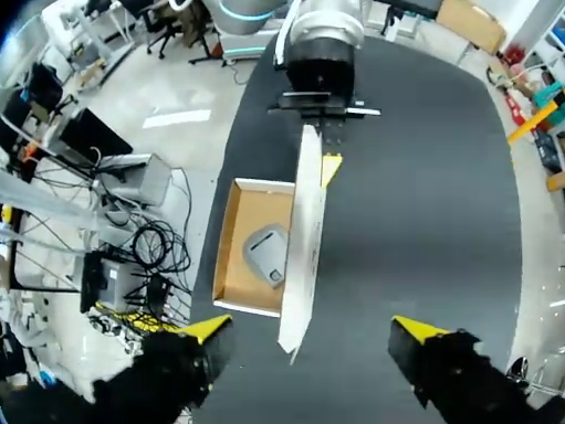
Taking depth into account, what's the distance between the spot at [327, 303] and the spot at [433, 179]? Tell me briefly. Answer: Around 31.4 centimetres.
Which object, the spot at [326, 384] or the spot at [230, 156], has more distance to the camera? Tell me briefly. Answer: Looks like the spot at [230, 156].
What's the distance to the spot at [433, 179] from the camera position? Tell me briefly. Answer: The camera is 38.4 centimetres from the spot at [433, 179].
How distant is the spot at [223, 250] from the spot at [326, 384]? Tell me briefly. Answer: The distance is about 28.5 centimetres.
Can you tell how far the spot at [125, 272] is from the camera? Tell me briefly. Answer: The camera is 87.4 centimetres from the spot at [125, 272].
